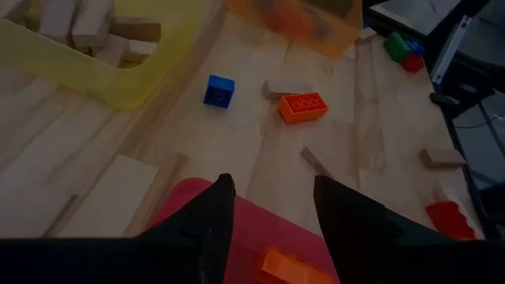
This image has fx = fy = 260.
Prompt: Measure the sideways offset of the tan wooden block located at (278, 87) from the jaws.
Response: right by 2.3 centimetres

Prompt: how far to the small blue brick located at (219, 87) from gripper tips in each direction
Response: left by 5.2 centimetres, up by 1.5 centimetres, forward by 21.1 centimetres

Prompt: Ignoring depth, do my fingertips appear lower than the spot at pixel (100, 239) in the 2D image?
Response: no

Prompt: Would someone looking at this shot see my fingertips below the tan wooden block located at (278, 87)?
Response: yes

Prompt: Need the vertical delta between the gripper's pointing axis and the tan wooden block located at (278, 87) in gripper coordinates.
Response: up by 0.6 centimetres

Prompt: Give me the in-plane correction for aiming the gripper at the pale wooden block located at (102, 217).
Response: left by 14.0 centimetres, down by 7.8 centimetres

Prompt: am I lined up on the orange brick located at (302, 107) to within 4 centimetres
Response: no

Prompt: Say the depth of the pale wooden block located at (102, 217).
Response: 21.7 centimetres

